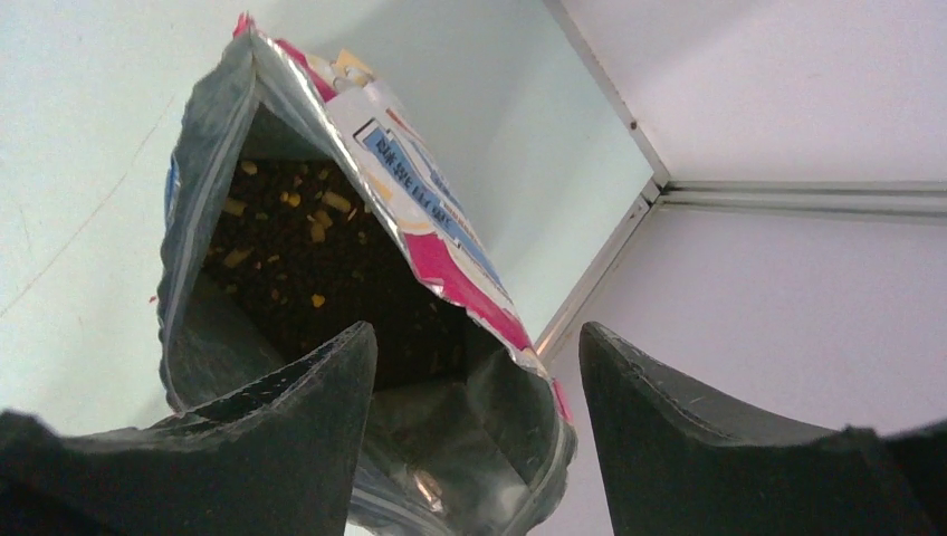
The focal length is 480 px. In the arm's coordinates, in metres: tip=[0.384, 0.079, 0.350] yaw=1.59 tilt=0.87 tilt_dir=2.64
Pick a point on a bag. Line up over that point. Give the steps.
Bag: pixel (321, 239)
Going straight down, the gripper lands at: (316, 249)
Gap right in the image ≈ 0.004 m
Gap up in the image ≈ 0.008 m
Image right, in the arm's axes = (cos(yaw), sin(yaw)) = (cos(1.59), sin(1.59)) = (-0.019, 1.000)
Image up, in the arm's axes = (-sin(yaw), cos(yaw)) = (-1.000, -0.019)
Move = gap right × image right + gap up × image up = 0.004 × (-0.019, 1.000) + 0.008 × (-1.000, -0.019) = (-0.008, 0.004) m
Goal = tip + move = (0.384, 0.079) + (-0.008, 0.004) = (0.376, 0.083) m
Distance to move = √((-0.008)² + 0.004²) = 0.009 m
Lined up already (within 0.02 m)? 0.009 < 0.02, so yes
